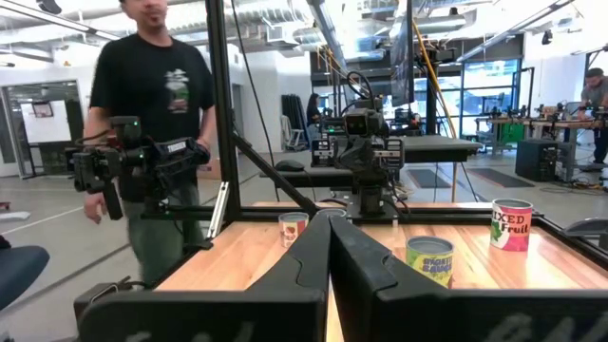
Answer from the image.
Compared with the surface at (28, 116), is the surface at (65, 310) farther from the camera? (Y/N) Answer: N.
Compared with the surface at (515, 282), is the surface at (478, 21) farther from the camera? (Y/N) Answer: Y.
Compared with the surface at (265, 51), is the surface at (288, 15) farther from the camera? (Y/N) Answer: N.
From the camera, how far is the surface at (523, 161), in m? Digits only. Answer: 4.66
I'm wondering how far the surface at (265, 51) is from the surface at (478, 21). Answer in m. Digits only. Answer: 3.61
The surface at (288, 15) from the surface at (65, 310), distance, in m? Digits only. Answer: 4.49
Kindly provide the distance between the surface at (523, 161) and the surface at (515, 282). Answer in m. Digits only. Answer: 5.20
